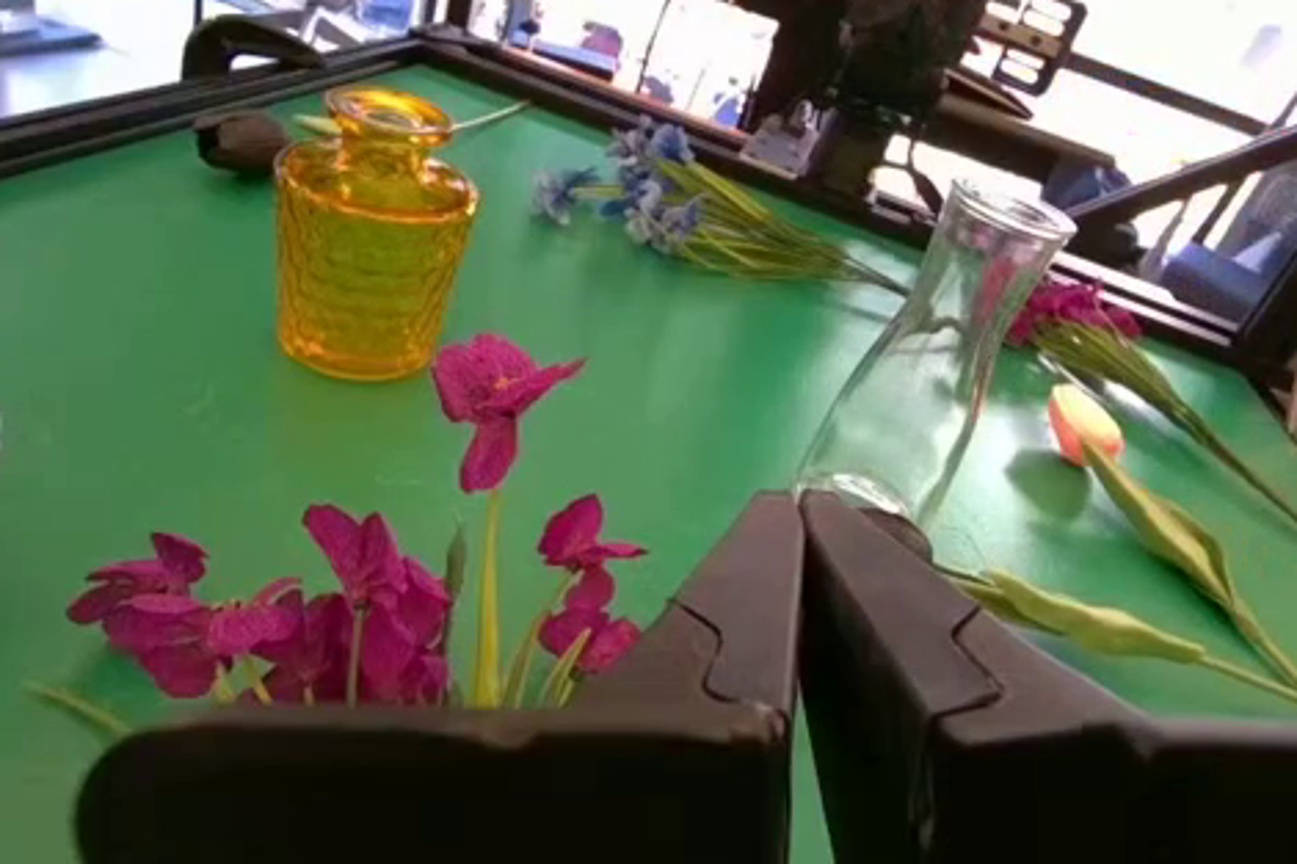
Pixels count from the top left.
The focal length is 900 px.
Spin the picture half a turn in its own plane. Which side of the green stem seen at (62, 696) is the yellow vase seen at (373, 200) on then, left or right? left
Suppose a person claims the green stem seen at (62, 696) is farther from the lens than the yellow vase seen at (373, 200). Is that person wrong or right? wrong
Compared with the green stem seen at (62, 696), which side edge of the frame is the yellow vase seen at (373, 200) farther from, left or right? left
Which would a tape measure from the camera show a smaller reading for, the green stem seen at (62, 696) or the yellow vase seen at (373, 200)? the green stem
